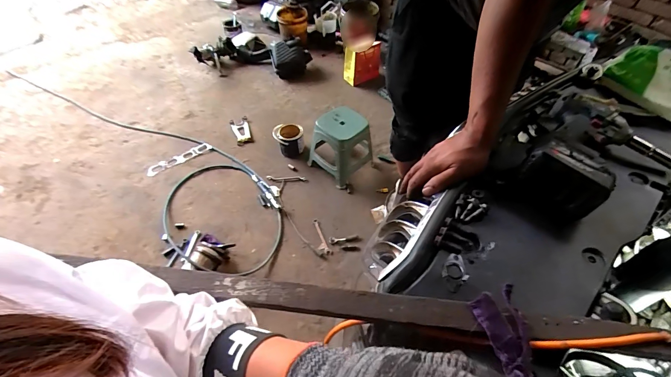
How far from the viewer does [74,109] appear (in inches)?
88.75

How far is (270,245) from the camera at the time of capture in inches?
66.74

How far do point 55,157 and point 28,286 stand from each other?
7.373 feet

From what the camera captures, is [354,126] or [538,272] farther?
[354,126]

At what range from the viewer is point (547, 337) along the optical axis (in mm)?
364

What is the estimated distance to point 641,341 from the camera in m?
0.348

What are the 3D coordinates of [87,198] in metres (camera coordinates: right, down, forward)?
(-1.314, 0.054, 1.833)

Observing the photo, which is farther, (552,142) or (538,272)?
(552,142)

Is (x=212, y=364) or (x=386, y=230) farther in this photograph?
(x=386, y=230)

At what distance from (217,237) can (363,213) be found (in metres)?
0.743

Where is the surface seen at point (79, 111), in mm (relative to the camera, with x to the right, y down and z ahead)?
(-1672, -509, 2249)

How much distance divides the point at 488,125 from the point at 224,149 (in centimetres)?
179.1

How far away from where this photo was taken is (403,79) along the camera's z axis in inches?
34.69

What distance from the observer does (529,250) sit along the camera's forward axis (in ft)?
1.477

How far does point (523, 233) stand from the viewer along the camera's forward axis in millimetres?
471

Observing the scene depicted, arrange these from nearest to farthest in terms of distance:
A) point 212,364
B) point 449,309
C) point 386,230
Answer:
point 212,364 → point 449,309 → point 386,230

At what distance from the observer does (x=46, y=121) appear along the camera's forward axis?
2156mm

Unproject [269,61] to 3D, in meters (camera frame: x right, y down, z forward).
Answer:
(-0.479, -0.942, 2.466)

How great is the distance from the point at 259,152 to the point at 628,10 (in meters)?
2.226

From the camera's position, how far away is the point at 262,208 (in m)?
1.798

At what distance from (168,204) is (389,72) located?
4.491 ft

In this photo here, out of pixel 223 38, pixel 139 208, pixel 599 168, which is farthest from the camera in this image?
pixel 223 38

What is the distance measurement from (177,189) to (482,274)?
171.3cm
